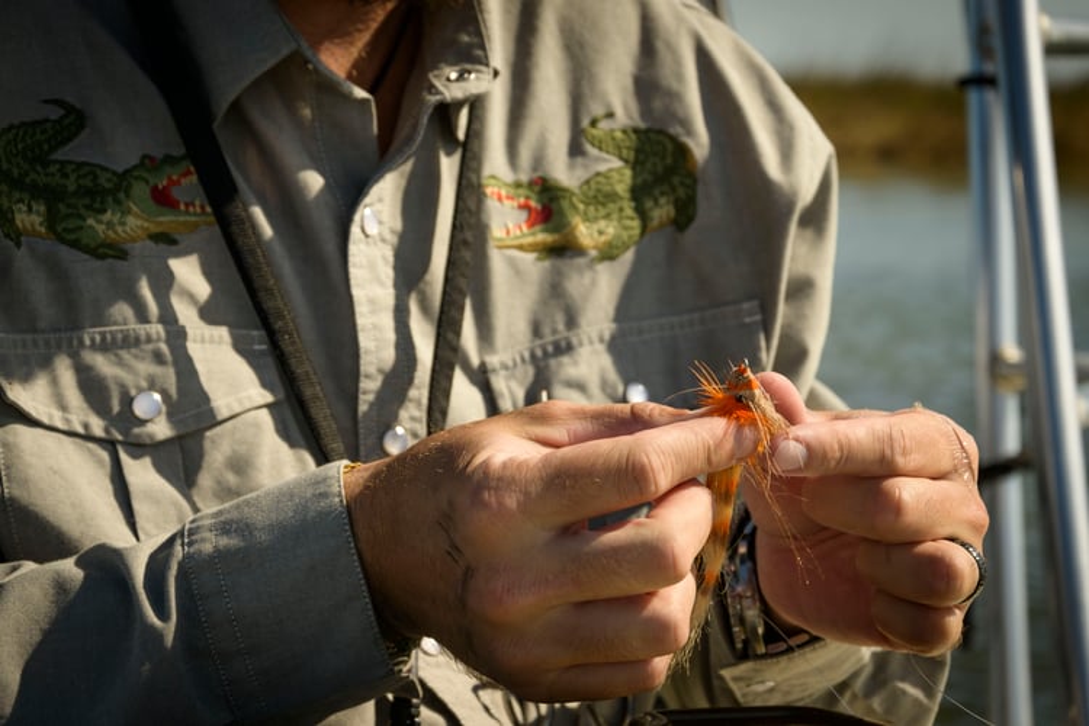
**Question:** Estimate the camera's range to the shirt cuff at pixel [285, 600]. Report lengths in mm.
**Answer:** It's roughly 636 mm from the lens.

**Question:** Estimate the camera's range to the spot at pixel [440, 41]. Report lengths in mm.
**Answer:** It's roughly 777 mm from the lens.

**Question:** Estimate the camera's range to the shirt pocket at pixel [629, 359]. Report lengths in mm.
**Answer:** It's roughly 814 mm from the lens.

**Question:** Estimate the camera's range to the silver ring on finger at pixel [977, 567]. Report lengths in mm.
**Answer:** It's roughly 673 mm from the lens.

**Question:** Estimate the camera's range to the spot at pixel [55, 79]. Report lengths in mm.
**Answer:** It's roughly 725 mm from the lens.

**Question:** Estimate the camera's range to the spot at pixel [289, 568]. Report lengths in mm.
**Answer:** It's roughly 633 mm from the lens.

